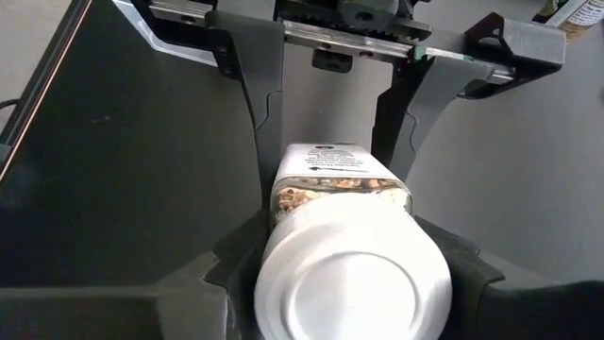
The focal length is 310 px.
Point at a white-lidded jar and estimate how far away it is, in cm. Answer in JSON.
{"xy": [353, 283], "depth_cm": 6.3}
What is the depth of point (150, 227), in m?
0.323
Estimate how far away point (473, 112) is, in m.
0.384
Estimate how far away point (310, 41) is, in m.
0.130
